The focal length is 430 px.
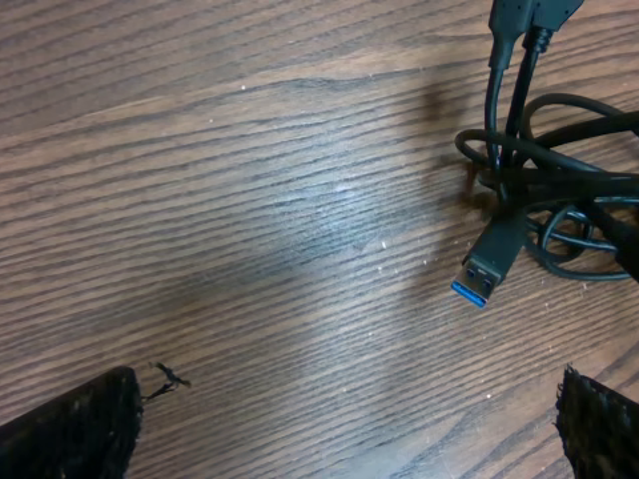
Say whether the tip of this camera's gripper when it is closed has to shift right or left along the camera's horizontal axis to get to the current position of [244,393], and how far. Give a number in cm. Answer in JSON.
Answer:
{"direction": "left", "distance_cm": 3.6}

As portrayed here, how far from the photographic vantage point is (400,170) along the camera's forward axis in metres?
0.19

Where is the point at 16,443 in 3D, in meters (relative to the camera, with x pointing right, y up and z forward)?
(-0.044, -0.030, 0.066)

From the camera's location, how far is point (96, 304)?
0.17m

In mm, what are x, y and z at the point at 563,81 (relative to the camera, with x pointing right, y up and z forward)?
(119, 77, 200)

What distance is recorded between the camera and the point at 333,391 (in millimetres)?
176

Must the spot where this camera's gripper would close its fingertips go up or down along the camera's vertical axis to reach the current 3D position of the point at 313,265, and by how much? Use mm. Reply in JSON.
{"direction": "up", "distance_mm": 23}

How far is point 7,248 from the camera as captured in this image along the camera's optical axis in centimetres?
16.9

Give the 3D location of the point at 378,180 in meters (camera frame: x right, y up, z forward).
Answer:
(0.026, 0.026, 0.186)

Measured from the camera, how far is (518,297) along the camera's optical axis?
18.8cm

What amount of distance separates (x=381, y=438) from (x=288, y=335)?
2.26 inches

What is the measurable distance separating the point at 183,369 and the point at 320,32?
0.15m

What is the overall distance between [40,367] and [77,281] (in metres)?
0.03

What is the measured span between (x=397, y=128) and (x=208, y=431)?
146 millimetres

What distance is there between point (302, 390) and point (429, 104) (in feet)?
0.44

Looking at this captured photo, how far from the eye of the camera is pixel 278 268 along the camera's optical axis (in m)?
0.18

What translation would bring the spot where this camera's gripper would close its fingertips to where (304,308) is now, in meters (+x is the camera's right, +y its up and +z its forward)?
(-0.013, 0.006, 0.083)

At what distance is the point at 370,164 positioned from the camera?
18.6 centimetres

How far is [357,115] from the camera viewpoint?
188 millimetres

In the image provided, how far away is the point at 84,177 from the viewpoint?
0.571 feet

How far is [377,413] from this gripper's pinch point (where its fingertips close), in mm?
92
